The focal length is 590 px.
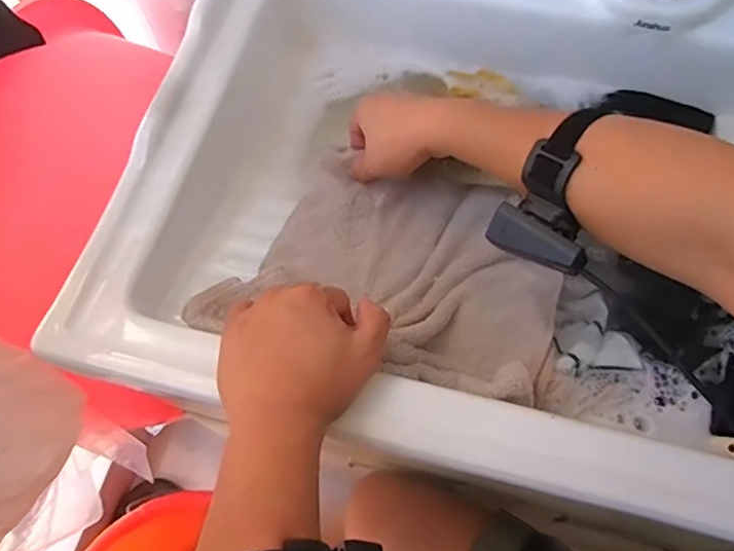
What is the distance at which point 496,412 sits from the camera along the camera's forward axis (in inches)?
15.94

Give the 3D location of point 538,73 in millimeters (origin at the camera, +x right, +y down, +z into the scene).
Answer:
(177, -208, 602)

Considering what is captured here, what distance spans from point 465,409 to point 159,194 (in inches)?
11.66

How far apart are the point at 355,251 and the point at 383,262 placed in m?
0.030

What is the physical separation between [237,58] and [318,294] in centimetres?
28.8

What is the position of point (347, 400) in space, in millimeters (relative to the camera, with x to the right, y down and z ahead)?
(-12, 80, 380)

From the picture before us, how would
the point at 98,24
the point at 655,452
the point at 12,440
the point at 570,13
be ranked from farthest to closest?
the point at 98,24 > the point at 570,13 > the point at 12,440 > the point at 655,452

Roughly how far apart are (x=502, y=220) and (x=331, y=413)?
18.3 cm

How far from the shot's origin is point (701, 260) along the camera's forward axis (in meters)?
0.343

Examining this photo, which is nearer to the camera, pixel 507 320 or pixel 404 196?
pixel 507 320

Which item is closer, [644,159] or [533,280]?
[644,159]

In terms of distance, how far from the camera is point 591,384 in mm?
486

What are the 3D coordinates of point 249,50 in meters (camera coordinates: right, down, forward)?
(-0.110, -0.212, 0.563)

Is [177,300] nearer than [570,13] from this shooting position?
Yes

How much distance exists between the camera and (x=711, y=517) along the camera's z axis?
1.193ft

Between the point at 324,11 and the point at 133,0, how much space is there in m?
0.400

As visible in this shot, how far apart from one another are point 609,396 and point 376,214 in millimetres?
257

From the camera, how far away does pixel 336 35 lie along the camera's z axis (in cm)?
61.3

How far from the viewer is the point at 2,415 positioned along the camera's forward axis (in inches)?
18.43

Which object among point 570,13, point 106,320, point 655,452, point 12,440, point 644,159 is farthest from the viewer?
point 570,13

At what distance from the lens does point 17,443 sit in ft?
1.584

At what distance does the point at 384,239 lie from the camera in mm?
551

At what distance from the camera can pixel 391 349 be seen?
443mm
